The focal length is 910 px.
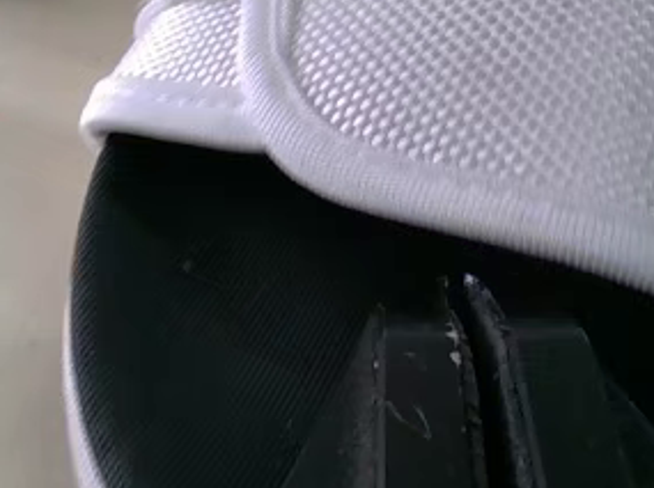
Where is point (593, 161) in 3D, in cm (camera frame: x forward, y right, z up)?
(8.6, 2.6, 0.8)

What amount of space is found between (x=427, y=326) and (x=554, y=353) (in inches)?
0.52

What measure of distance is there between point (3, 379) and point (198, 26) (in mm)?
58

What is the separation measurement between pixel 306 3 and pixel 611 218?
44mm

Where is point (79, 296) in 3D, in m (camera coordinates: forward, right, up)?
(0.112, -0.030, -0.006)

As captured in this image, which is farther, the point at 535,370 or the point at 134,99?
the point at 134,99

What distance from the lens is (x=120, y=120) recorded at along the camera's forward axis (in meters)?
0.114

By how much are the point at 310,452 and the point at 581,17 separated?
0.180ft

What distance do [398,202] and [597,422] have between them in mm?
33

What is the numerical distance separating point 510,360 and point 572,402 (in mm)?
10

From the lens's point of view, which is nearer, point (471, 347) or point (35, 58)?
point (471, 347)

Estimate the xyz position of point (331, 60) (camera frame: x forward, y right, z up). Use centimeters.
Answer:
(9.9, 0.1, 2.0)

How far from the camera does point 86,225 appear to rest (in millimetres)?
119

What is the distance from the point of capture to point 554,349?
79 mm

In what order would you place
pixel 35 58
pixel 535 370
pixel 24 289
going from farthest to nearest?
pixel 35 58
pixel 24 289
pixel 535 370

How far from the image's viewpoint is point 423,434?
0.064 meters

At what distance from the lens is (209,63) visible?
10.8 centimetres

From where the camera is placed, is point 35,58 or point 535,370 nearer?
point 535,370

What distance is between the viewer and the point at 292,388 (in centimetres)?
10.2

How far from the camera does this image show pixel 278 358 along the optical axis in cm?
10.4

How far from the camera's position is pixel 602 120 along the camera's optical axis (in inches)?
3.49

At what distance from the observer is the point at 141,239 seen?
115mm

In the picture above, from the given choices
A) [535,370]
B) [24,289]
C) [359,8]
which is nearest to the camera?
[535,370]
